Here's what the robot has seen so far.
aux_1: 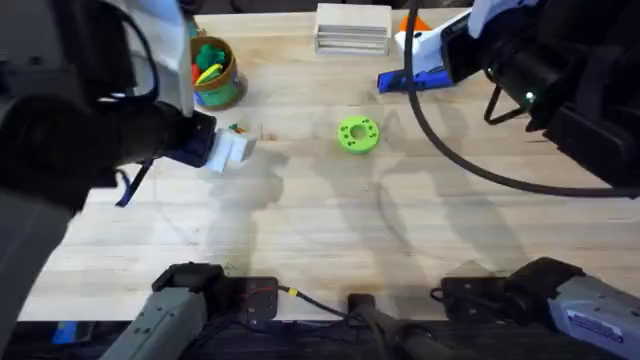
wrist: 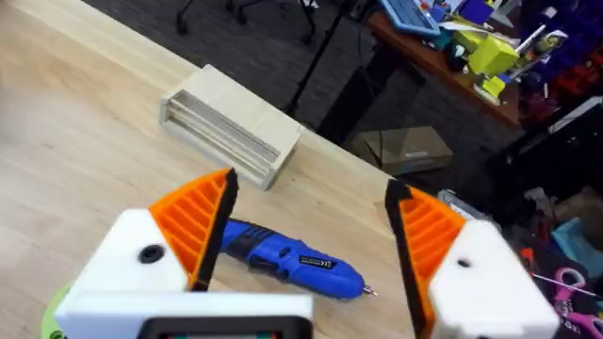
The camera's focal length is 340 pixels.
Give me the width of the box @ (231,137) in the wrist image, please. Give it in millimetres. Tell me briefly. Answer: Approximately 116 millimeters.
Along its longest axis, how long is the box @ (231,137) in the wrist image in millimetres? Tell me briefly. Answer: My estimate is 187 millimeters.
